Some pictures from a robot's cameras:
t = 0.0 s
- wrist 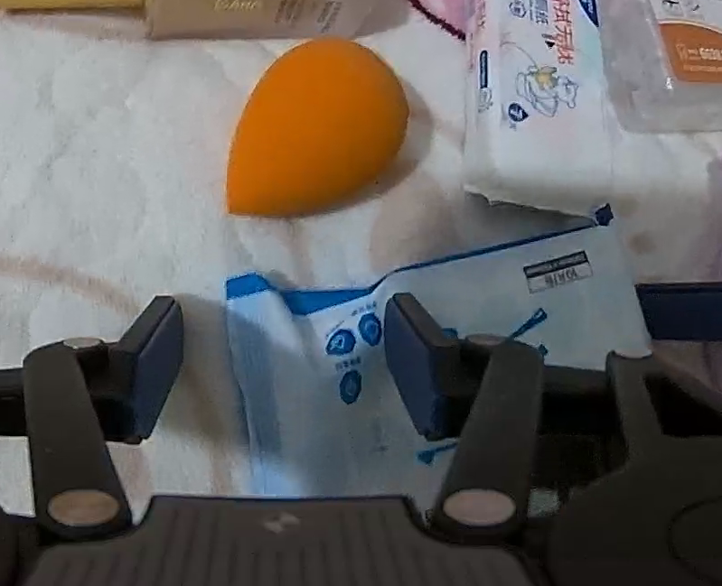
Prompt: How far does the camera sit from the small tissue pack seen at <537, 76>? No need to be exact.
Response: Roughly 19 centimeters from the viewpoint.

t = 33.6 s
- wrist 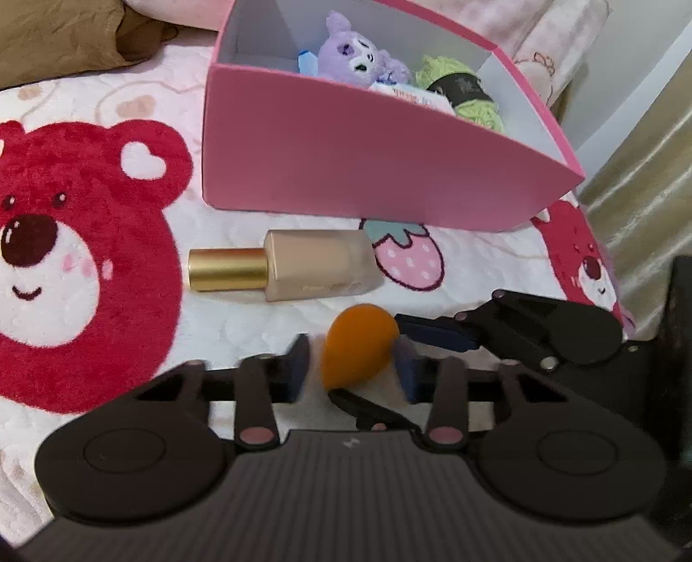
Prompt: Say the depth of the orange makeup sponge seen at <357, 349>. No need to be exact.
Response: Around 16 centimeters.

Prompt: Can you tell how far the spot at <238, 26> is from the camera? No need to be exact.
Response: It's about 24 centimeters away.

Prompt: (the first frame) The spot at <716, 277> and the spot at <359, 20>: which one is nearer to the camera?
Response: Looks like the spot at <359, 20>.

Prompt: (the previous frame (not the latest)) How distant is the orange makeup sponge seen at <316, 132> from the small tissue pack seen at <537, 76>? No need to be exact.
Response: About 8 centimeters.

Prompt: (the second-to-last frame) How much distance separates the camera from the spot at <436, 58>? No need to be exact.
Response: Its depth is about 20 centimeters.

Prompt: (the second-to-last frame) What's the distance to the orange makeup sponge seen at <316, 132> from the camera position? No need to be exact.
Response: 16 centimeters or so.

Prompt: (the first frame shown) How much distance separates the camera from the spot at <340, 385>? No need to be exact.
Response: The depth is 17 centimeters.

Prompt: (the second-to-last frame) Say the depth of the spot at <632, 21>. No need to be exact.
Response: Estimated at 20 centimeters.

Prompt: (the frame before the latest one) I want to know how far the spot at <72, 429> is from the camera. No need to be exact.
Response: I'd say 8 centimeters.

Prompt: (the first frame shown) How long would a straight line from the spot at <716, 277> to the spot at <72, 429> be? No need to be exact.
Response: It comes to 21 centimeters.

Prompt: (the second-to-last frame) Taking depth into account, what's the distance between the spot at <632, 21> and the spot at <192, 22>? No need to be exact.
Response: I get 15 centimeters.

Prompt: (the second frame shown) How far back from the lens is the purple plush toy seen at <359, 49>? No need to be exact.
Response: Looks like 24 centimeters.

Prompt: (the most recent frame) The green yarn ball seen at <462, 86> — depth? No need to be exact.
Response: Somewhere near 27 centimeters.

